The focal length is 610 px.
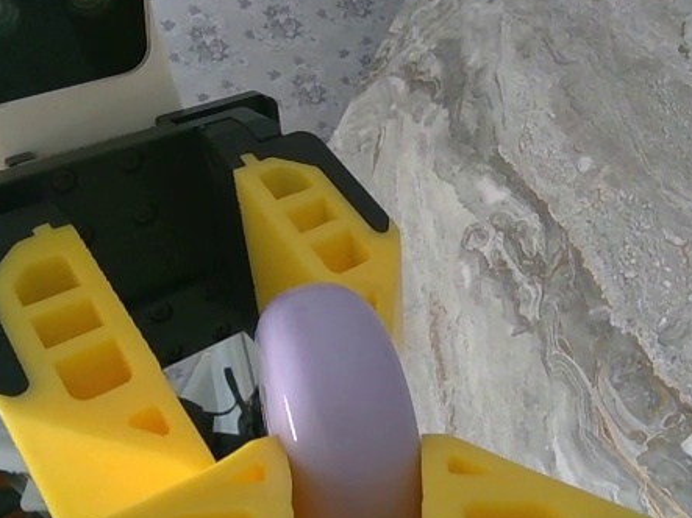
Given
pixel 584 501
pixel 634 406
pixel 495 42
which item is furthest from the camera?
pixel 495 42

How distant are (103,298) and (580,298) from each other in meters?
0.30

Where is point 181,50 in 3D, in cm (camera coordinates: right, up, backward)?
(-18.2, 23.1, -66.8)

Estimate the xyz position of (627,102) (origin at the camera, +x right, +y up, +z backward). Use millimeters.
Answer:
(170, 95, -362)

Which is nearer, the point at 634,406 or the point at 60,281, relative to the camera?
the point at 60,281

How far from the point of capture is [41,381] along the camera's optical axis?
104mm

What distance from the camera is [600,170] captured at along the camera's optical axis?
36.6 cm

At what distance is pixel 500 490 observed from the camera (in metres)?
0.07

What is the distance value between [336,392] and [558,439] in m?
0.30

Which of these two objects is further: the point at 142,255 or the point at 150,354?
the point at 142,255

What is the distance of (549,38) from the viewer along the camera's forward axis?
0.44 meters

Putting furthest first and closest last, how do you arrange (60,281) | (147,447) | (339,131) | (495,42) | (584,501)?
(339,131) → (495,42) → (60,281) → (147,447) → (584,501)

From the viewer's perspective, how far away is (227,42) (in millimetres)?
678

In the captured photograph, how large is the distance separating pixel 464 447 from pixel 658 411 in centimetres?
25.5

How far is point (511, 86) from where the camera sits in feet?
1.50

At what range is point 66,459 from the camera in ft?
0.33

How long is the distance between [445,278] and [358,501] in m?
0.39

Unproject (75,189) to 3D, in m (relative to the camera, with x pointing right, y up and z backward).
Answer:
(-0.064, 0.017, -0.145)

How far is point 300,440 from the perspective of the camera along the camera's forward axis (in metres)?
0.08

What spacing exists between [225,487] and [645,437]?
0.28 m

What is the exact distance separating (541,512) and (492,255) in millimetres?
367

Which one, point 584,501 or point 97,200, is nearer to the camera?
point 584,501

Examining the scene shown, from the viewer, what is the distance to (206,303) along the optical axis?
0.561 ft
